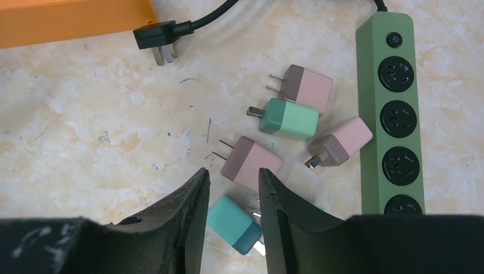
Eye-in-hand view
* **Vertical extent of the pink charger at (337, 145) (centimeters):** 4.4
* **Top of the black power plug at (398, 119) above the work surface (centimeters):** 3.1
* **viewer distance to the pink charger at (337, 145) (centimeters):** 21.2
